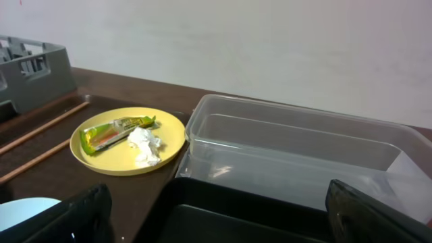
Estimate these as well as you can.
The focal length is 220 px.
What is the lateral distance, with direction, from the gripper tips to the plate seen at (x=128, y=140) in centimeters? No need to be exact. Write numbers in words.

Fourteen centimetres left

